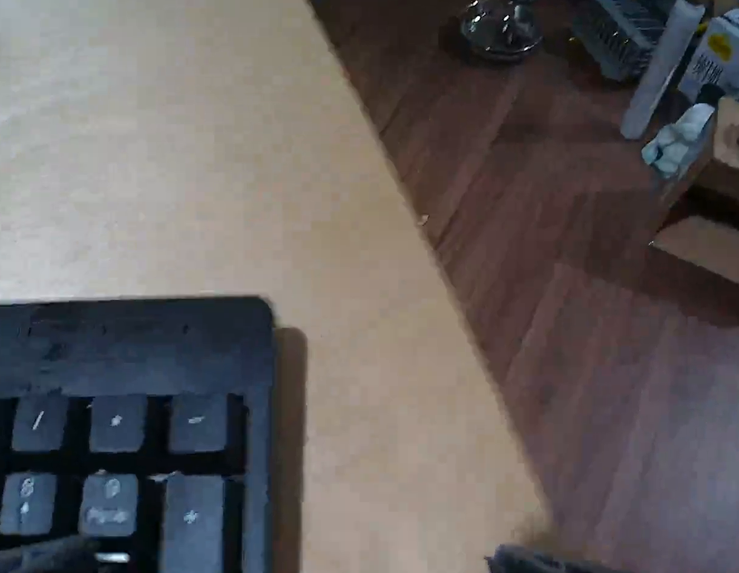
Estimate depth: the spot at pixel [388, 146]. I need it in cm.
126.9
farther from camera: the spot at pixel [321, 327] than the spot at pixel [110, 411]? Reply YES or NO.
YES
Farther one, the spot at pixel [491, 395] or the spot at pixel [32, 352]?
spot at pixel [491, 395]
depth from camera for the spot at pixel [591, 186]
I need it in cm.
123.2
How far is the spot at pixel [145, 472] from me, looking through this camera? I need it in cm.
13.1
